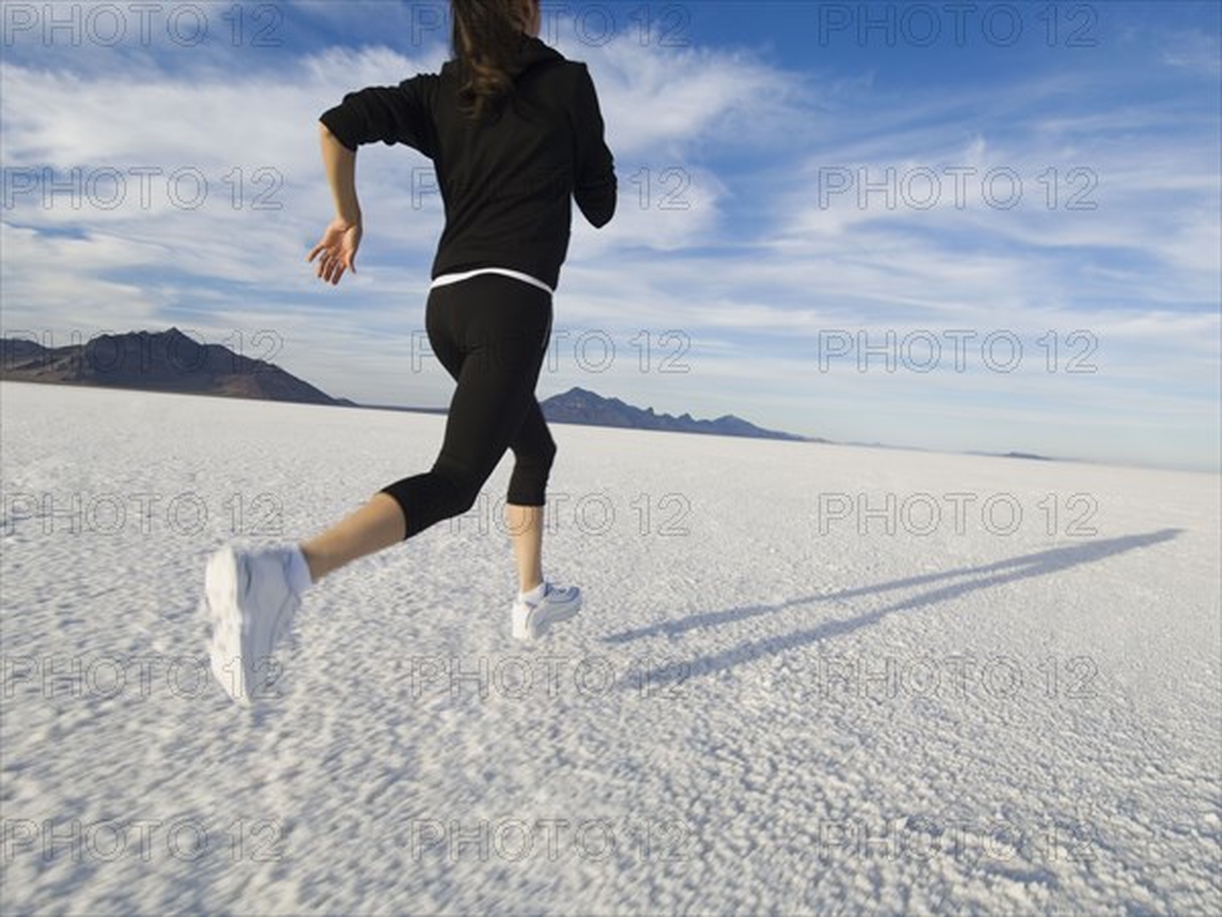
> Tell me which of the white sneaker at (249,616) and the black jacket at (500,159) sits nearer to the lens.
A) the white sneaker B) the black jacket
A
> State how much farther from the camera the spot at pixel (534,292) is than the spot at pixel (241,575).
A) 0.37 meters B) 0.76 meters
A
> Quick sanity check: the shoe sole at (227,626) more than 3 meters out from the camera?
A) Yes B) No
B
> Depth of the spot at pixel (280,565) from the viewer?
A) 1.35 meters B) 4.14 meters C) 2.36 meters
A
